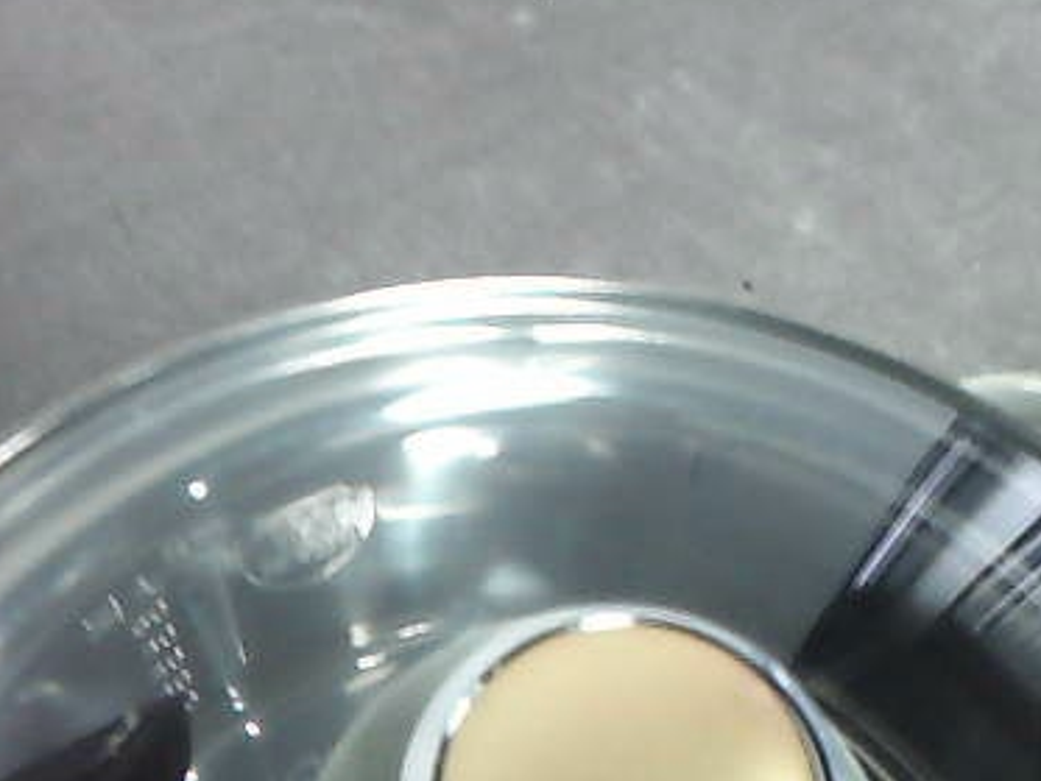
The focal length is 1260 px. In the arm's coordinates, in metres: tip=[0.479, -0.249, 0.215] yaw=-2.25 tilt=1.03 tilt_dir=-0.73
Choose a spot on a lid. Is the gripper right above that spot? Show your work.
Lid: pixel (286, 514)
Where the gripper would land: (616, 752)
Gap right in the picture: about -0.055 m
Gap up in the picture: about 0.076 m
Picture right, in the arm's axes = (cos(yaw), sin(yaw)) = (cos(-2.25), sin(-2.25)) = (-0.628, -0.778)
Picture up, in the arm's axes = (-sin(yaw), cos(yaw)) = (0.778, -0.628)
Move = gap right * picture right + gap up * picture up = -0.055 * (-0.628, -0.778) + 0.076 * (0.778, -0.628) = (0.094, -0.005) m
Target = tip + move = (0.479, -0.249) + (0.094, -0.005) = (0.573, -0.254) m
Distance to move = sqrt(0.094^2 + (-0.005)^2) = 0.094 m
Lined up (within 0.02 m)? 0.094 >= 0.02, so no
